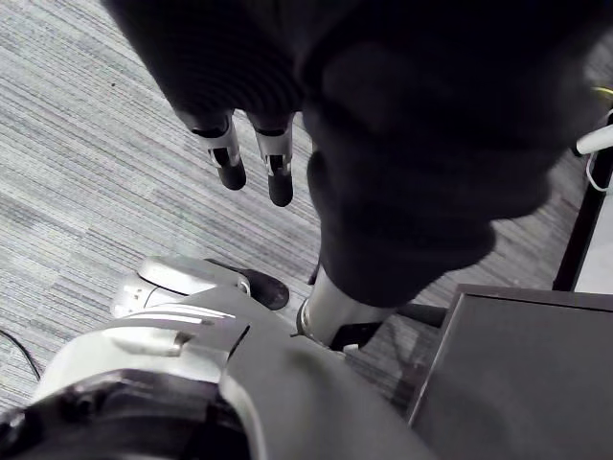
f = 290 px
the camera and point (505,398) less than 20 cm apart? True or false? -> false
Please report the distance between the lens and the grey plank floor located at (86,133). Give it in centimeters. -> about 51.2 cm
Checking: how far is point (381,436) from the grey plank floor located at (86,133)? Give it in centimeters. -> about 64.6 cm
